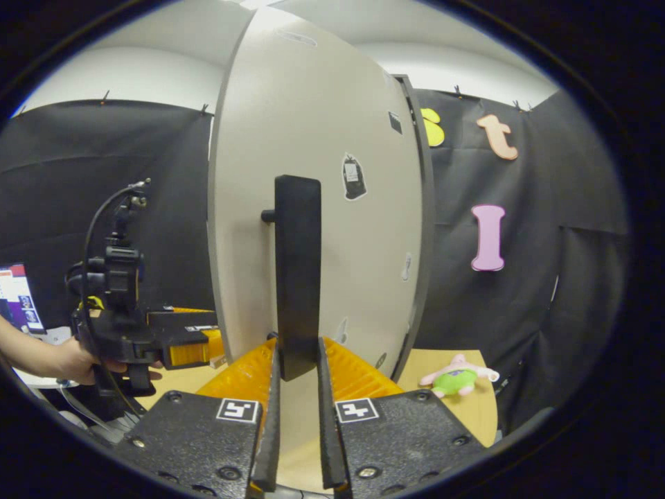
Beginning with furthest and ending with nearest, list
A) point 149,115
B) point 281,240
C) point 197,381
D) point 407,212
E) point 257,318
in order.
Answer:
point 149,115, point 197,381, point 407,212, point 257,318, point 281,240

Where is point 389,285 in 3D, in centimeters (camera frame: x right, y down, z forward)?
(7.3, 5.0, 27.0)

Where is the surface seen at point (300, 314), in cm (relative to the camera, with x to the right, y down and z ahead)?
(-1.7, 4.2, 12.1)

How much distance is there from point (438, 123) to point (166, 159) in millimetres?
1177

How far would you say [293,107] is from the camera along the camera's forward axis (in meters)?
0.145

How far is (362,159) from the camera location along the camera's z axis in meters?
0.207

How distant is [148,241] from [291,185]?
995 mm

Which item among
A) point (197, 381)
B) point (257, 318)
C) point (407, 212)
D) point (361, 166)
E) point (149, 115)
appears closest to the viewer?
point (257, 318)

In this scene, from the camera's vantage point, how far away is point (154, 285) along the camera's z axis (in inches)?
28.98

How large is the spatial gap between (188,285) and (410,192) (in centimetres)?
92.0

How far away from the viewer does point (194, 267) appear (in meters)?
0.810

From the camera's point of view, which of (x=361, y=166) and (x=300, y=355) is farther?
(x=361, y=166)

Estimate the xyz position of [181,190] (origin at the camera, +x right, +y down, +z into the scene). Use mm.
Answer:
(-648, -307, 785)

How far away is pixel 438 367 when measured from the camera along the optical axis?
527mm

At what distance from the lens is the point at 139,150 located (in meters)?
0.605

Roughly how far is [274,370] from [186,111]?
4.194 feet

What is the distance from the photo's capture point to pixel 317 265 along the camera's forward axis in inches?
4.95

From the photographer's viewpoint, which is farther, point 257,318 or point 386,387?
point 257,318

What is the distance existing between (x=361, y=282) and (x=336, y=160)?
13.3 cm

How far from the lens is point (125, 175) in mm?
582

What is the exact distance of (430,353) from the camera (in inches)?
23.71

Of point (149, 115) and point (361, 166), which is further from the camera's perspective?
point (149, 115)

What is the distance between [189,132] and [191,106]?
21.0 centimetres
